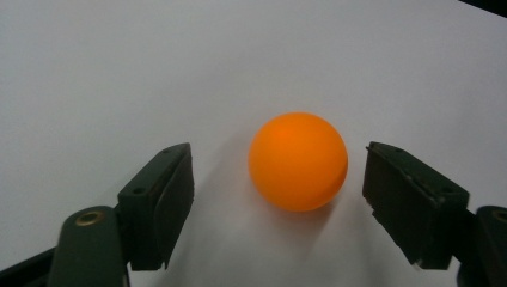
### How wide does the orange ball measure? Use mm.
37 millimeters

